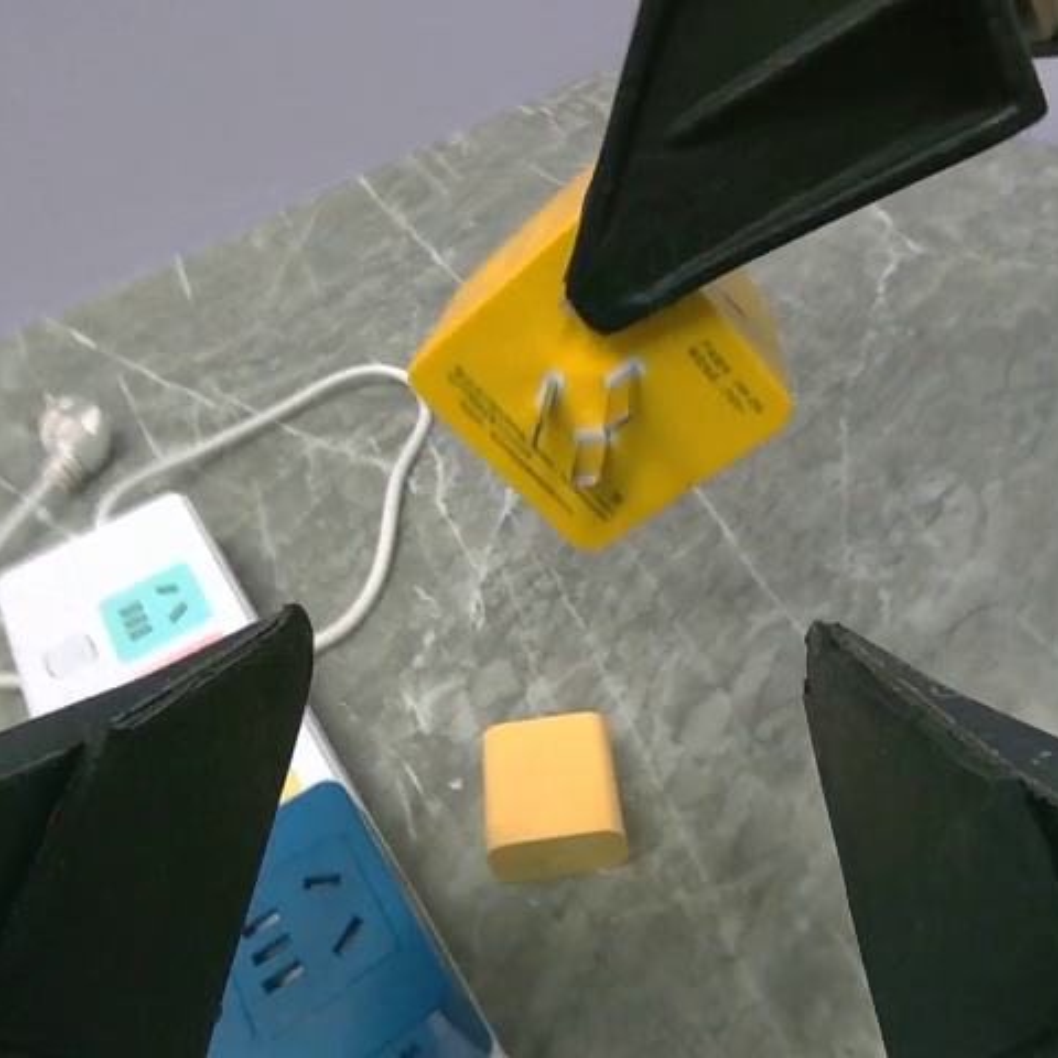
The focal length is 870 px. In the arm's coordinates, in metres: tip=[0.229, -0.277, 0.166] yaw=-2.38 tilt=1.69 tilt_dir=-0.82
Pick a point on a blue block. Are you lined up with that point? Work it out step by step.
Blue block: pixel (340, 975)
Spot straight below the gripper: (622, 963)
Gap right in the picture ≈ -0.050 m
Gap up in the picture ≈ -0.034 m
Picture right, in the arm's axes = (cos(yaw), sin(yaw)) = (cos(-2.38), sin(-2.38)) = (-0.724, -0.690)
Picture up, in the arm's axes = (-sin(yaw), cos(yaw)) = (0.690, -0.724)
Move = gap right × picture right + gap up × picture up = -0.050 × (-0.724, -0.690) + (-0.034) × (0.690, -0.724) = (0.013, 0.059) m
Target = tip + move = (0.229, -0.277) + (0.013, 0.059) = (0.242, -0.218) m
Length of the move = √(0.013² + 0.059²) = 0.060 m
Lined up (within 0.02 m)? 0.060 ≥ 0.02, so no
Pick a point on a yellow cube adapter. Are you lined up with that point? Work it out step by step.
Yellow cube adapter: pixel (552, 783)
Spot straight below the gripper: (622, 963)
Gap right in the picture ≈ -0.019 m
Gap up in the picture ≈ 0.043 m
Picture right, in the arm's axes = (cos(yaw), sin(yaw)) = (cos(-2.38), sin(-2.38)) = (-0.724, -0.690)
Picture up, in the arm's axes = (-sin(yaw), cos(yaw)) = (0.690, -0.724)
Move = gap right × picture right + gap up × picture up = -0.019 × (-0.724, -0.690) + 0.043 × (0.690, -0.724) = (0.043, -0.018) m
Target = tip + move = (0.229, -0.277) + (0.043, -0.018) = (0.272, -0.295) m
Length of the move = √(0.043² + (-0.018)²) = 0.047 m
Lined up (within 0.02 m)? 0.047 ≥ 0.02, so no
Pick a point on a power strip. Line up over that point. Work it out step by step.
Power strip: pixel (131, 596)
Spot straight below the gripper: (622, 963)
Gap right in the picture ≈ -0.179 m
Gap up in the picture ≈ 0.117 m
Picture right, in the arm's axes = (cos(yaw), sin(yaw)) = (cos(-2.38), sin(-2.38)) = (-0.724, -0.690)
Picture up, in the arm's axes = (-sin(yaw), cos(yaw)) = (0.690, -0.724)
Move = gap right × picture right + gap up × picture up = -0.179 × (-0.724, -0.690) + 0.117 × (0.690, -0.724) = (0.210, 0.039) m
Target = tip + move = (0.229, -0.277) + (0.210, 0.039) = (0.439, -0.238) m
Length of the move = √(0.210² + 0.039²) = 0.214 m
Lined up to begin with (within 0.02 m)? 0.214 ≥ 0.02, so no
